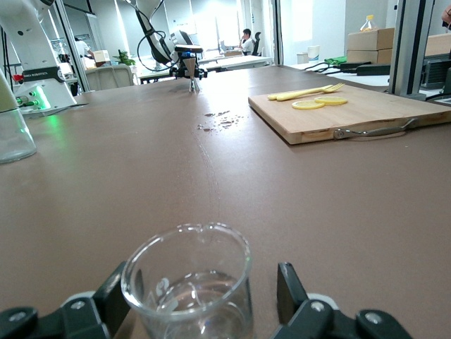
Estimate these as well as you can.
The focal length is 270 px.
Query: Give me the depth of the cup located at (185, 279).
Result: approximately 6 in
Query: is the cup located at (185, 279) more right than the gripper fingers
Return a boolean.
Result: false
